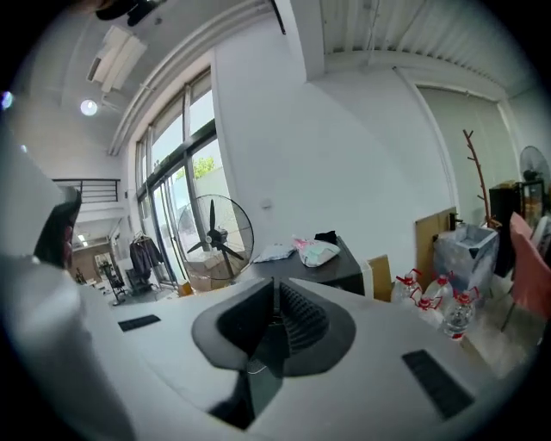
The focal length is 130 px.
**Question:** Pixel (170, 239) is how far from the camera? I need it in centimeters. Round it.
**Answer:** Pixel (170, 239) is at a depth of 243 cm.

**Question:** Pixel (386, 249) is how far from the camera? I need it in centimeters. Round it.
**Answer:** Pixel (386, 249) is at a depth of 112 cm.

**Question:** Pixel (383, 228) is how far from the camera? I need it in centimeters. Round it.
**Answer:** Pixel (383, 228) is at a depth of 111 cm.

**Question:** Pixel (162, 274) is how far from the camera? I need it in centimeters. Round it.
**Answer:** Pixel (162, 274) is at a depth of 312 cm.

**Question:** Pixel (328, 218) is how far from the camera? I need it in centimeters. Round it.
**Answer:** Pixel (328, 218) is at a depth of 126 cm.

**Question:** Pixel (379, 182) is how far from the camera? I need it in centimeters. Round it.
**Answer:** Pixel (379, 182) is at a depth of 107 cm.

